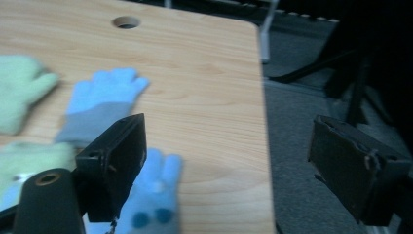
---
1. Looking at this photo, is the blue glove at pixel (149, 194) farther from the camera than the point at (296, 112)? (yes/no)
no
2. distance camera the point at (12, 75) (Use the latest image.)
about 0.245 meters
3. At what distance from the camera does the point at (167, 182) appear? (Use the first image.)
about 0.199 meters
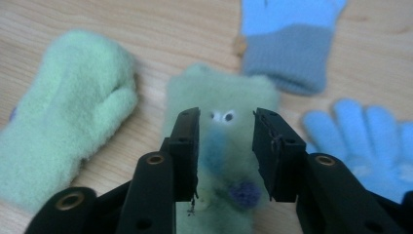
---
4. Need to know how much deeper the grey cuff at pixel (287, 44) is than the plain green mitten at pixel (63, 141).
about 0.030 meters
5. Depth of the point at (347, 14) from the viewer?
about 0.187 meters
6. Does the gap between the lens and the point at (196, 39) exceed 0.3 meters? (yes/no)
no
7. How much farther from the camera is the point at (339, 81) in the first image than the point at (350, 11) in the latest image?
1.001 meters
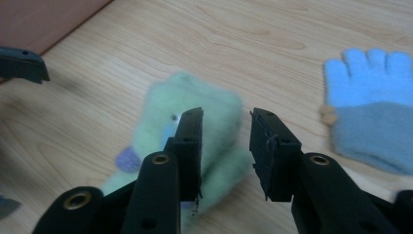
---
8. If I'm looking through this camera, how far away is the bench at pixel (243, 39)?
about 0.235 meters
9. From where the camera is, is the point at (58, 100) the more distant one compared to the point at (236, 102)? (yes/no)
yes
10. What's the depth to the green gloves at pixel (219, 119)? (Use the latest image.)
about 0.115 meters
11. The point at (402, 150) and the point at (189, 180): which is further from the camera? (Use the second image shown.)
the point at (402, 150)
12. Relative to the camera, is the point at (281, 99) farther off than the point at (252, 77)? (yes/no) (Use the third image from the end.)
yes
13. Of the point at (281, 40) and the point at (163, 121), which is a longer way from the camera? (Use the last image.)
the point at (281, 40)
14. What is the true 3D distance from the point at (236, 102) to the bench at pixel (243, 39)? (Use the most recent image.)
about 0.141 meters
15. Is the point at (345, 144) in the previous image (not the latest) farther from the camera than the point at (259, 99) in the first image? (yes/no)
no
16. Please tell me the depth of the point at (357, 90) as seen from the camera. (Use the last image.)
about 0.187 meters
